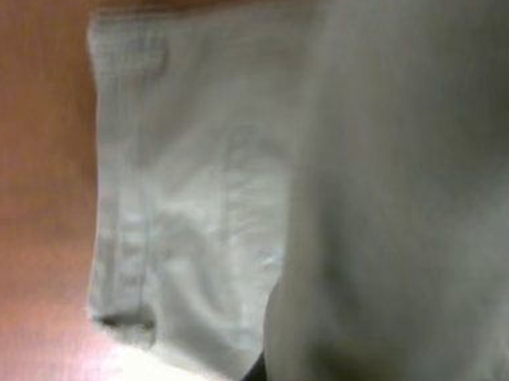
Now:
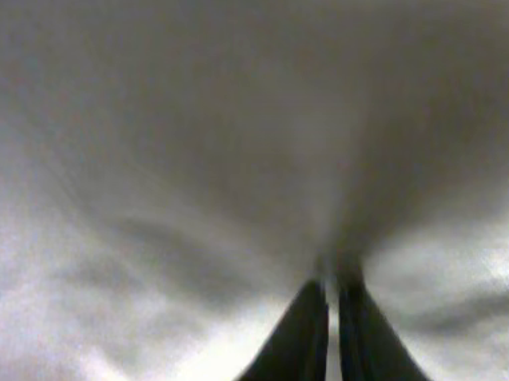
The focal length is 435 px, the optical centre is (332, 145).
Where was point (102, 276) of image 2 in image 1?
[227, 277]
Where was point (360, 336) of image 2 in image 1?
on the gripper
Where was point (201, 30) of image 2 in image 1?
[290, 158]
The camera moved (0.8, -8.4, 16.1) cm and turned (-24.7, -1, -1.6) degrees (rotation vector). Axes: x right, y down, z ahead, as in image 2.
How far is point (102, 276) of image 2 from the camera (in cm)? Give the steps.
Match in image 1: (227, 277)
Lens distortion: small
With the camera's turn undone = (227, 277) rotated by (24.7, 1, 1.6) degrees = (237, 82)
Disparity in y = 82 - 276 = -194 px
Pixels from centre = 82 - 145 = -63 px
Depth = (focal length · move down - pixels from centre · move ahead) / disparity = (435 · (-8.4) - (-63) · 16.1) / (-194) = (-3654 - (-1014.3)) / (-194) = -2639.7 / (-194) = 13.6 cm
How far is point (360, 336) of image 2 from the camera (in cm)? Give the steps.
Match in image 1: it moves with the camera, so can't triangulate
Depth ≈ 6.7 cm
